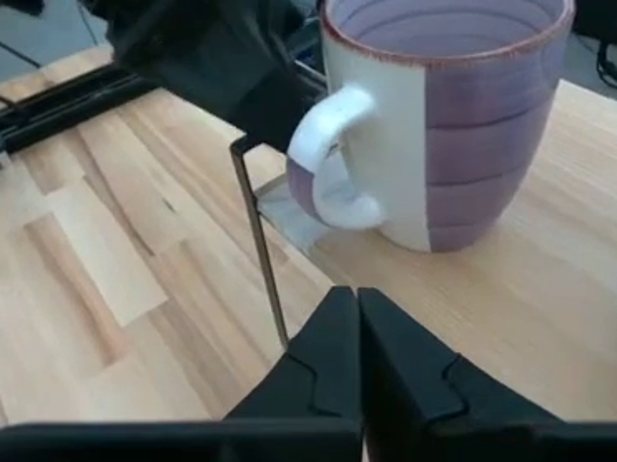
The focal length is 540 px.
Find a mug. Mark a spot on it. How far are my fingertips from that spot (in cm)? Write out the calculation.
Where the fingertips would meet: at (364, 308), depth ≈ 10.9 cm
Mug: at (446, 24), depth ≈ 22.4 cm
Forward = object depth - fingertip depth = 22.4 - 10.9 = 11.5 cm
Right of the fingertips ≈ 4.5 cm
Down from the fingertips ≈ -9.9 cm
Distance = √(forward² + right² + down²) = √(11.5² + 4.5² + (-9.9)²) = 15.8 cm
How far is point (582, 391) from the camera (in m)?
0.19
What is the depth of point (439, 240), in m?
0.23
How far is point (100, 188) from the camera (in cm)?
54.2
